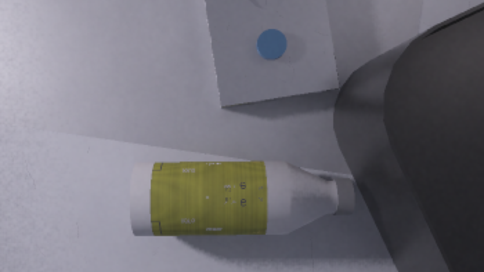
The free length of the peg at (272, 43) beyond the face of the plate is 0.7 centimeters.
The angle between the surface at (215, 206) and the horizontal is 6 degrees.
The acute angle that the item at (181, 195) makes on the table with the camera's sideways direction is 1 degree.
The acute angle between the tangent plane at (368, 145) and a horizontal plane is 90 degrees.
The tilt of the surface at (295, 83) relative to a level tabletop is 0 degrees.
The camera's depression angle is 87 degrees.
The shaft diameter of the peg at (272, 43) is 2.4 centimeters.
